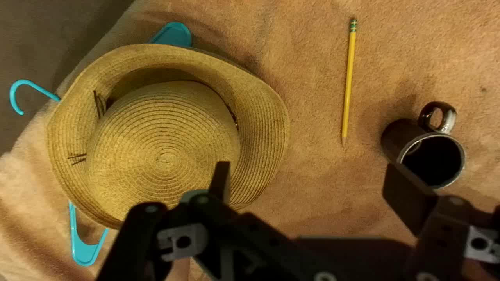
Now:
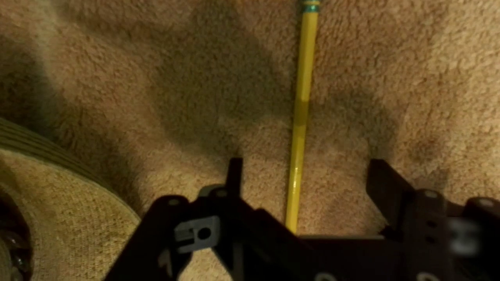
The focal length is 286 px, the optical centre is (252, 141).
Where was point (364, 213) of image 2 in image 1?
[378, 116]
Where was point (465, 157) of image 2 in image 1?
[422, 88]
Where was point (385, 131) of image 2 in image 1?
[385, 77]
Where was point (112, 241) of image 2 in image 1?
[275, 123]
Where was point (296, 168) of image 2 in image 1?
[347, 94]
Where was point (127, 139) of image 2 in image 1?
[279, 84]
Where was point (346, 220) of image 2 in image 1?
[370, 120]
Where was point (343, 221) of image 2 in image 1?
[369, 120]
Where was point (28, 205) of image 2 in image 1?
[237, 113]
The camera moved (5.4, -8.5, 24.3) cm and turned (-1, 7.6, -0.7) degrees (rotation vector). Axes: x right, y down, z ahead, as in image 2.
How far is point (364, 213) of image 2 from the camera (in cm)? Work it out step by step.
In image 1: (378, 116)
Lens distortion: small
With the camera's turn undone = (378, 116) rotated by (1, -7.6, 0.7) degrees = (335, 114)
Disparity in y = 114 - 213 = -99 px
Pixels from centre = 114 - 141 = -27 px
Depth = (focal length * move down - pixels from centre * move ahead) / disparity = (286 * (-8.5) - (-27) * 24.3) / (-99) = (-2431 - (-656.1)) / (-99) = -1774.9 / (-99) = 17.9 cm
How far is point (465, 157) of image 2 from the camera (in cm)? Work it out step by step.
In image 1: (422, 88)
Lens distortion: small
With the camera's turn undone = (422, 88) rotated by (1, -7.6, 0.7) degrees = (375, 88)
Disparity in x = 375 - 465 = -90 px
Pixels from centre = 375 - 252 = 123 px
Depth = (focal length * move right - pixels from centre * move ahead) / disparity = (286 * 5.4 - 123 * 24.3) / (-90) = (1544.4 - 2988.9) / (-90) = -1444.5 / (-90) = 16.1 cm
